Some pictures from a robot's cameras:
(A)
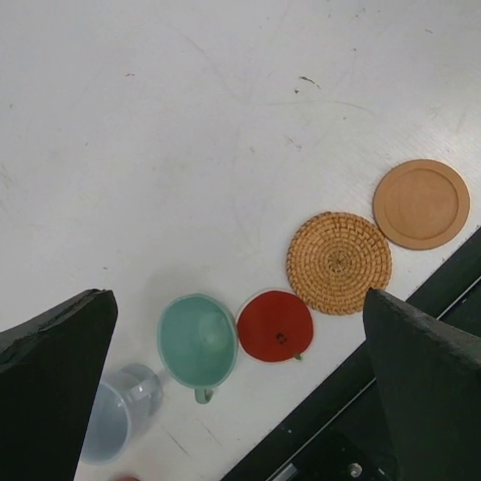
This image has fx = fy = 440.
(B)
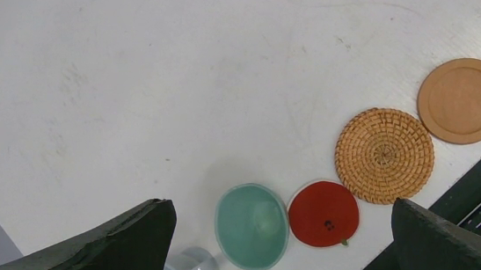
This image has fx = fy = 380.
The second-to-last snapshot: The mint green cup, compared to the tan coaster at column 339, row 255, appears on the left side in the image.
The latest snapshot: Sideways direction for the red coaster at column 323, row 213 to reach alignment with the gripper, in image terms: left.
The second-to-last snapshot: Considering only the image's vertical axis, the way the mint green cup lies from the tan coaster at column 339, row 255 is down.
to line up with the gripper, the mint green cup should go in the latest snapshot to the right.
